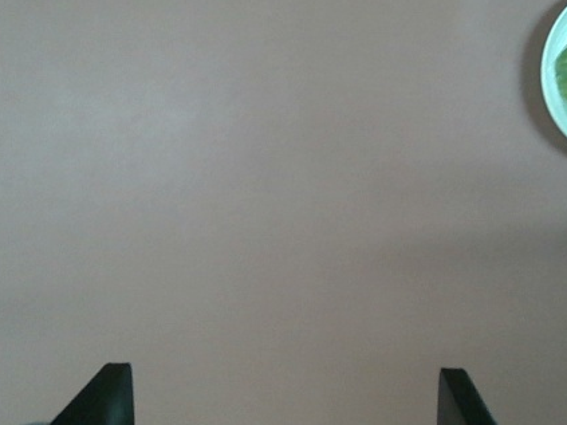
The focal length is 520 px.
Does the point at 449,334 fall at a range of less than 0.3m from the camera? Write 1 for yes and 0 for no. 0
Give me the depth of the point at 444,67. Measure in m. 0.570m
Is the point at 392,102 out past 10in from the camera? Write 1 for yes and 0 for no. 1
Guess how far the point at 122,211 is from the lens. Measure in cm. 60.6cm
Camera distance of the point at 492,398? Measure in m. 0.612m
